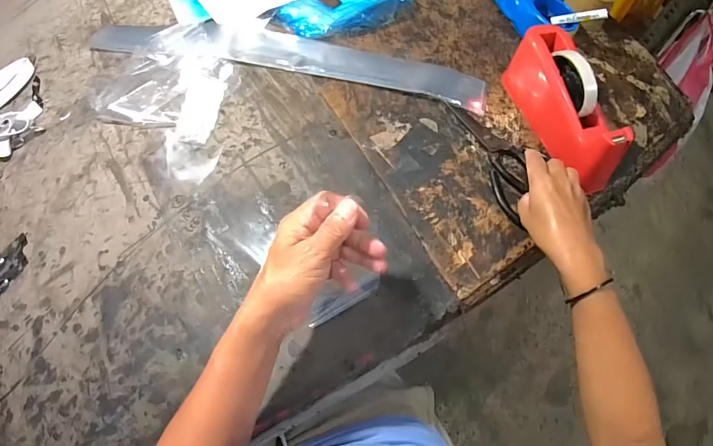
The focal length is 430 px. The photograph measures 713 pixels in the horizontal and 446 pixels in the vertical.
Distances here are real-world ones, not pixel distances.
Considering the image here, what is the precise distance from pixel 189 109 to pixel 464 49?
40.0 cm

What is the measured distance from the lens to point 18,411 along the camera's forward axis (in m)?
0.383

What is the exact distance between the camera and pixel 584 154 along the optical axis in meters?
0.461

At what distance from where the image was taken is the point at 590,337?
36.5cm

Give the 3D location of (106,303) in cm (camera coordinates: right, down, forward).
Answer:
(-30.0, 9.2, 44.6)

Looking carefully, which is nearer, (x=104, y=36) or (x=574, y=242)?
(x=574, y=242)

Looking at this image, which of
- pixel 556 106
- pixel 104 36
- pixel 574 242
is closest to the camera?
pixel 574 242

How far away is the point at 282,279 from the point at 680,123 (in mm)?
702

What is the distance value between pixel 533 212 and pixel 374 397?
29.9 cm

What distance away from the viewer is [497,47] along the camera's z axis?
23.42 inches

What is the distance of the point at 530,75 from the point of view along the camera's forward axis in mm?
509

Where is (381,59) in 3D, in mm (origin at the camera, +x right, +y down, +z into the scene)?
(39, -232, 577)

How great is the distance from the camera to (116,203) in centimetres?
49.5

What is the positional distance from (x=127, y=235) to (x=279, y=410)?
0.933ft

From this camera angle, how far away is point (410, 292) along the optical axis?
1.503 feet

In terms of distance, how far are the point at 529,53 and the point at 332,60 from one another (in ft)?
0.882

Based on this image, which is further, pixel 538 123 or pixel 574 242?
pixel 538 123

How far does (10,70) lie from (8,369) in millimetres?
528

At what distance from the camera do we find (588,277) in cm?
38.0

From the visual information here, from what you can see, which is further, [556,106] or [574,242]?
[556,106]

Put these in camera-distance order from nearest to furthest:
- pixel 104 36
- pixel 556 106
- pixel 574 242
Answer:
pixel 574 242 < pixel 556 106 < pixel 104 36

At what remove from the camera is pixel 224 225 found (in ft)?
1.606

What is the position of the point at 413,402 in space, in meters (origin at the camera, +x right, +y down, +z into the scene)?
(0.077, 0.231, 0.520)
